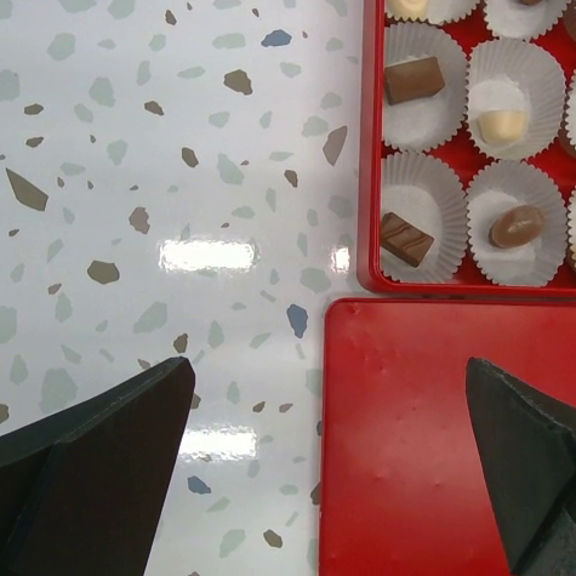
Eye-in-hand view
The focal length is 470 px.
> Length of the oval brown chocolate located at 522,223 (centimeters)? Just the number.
4
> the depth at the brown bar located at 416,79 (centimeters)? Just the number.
30
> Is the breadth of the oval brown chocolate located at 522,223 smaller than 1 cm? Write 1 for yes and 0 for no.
0
